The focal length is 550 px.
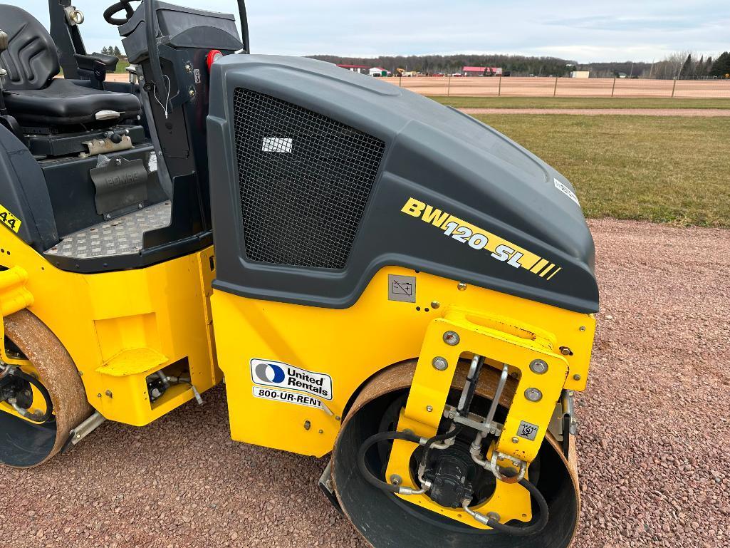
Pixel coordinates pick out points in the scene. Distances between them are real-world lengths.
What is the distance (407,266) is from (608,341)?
2784mm

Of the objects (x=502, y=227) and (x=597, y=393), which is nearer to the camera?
(x=502, y=227)

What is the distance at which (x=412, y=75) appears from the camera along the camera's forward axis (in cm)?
5112

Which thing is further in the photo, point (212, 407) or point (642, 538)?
point (212, 407)

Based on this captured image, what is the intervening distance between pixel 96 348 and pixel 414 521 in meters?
1.61

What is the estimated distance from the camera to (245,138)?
2.01 meters

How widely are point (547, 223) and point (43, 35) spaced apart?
330cm

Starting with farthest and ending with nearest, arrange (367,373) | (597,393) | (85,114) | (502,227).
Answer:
(597,393)
(85,114)
(367,373)
(502,227)

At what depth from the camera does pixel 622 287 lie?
501cm

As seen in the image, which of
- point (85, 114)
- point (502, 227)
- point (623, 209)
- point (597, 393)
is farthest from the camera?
point (623, 209)

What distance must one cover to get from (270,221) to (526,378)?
1.10 metres

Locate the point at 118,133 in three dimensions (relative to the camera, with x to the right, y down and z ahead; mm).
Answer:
(-1334, -760, 2955)

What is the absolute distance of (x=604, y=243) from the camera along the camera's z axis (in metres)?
6.14

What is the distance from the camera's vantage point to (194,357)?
8.73 ft

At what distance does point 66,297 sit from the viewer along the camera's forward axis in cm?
242

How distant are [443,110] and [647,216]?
18.1 feet

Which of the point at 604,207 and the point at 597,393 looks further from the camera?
the point at 604,207

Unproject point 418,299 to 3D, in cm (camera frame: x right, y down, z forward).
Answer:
(20, 9, 202)

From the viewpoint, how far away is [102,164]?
2783 mm

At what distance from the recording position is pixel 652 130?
15.1 metres

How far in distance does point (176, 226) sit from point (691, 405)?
317 centimetres

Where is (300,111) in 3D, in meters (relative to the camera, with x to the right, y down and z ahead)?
(-0.23, -0.58, 1.94)

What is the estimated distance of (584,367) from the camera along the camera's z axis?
2000 millimetres
